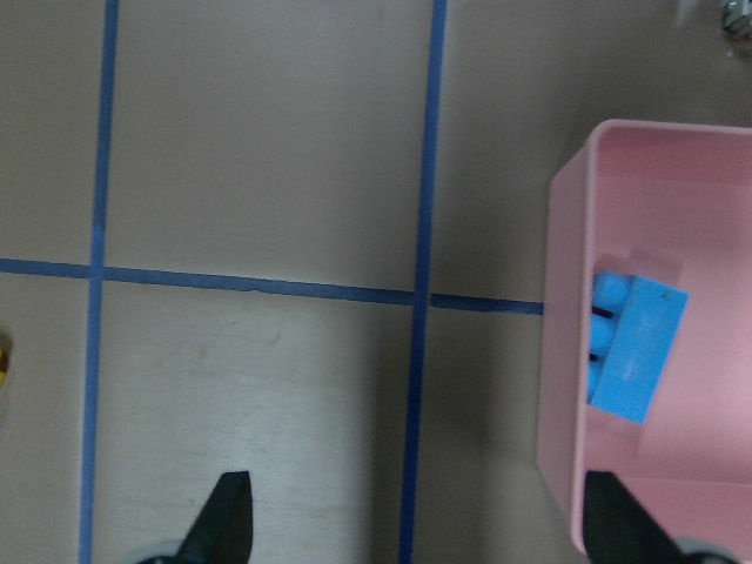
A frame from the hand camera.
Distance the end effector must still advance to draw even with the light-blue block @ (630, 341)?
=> Approx. 20.8 centimeters.
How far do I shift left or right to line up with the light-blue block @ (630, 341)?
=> Right 15.7 centimeters.
